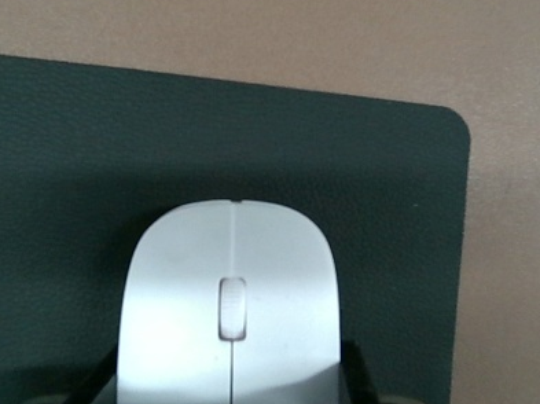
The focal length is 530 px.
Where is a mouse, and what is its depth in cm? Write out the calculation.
Position in the image: (228, 338)
Endpoints: (118, 353), (340, 353)
Size in the image = 340 - 118 = 222 px
Physical size ≈ 5.4 cm
Distance from the camera = focal length · physical size / size in the image = 530 · 5.4 / 222 = 12.9 cm
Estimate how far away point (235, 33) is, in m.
0.16
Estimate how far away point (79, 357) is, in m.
0.15
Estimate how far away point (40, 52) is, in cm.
15.1
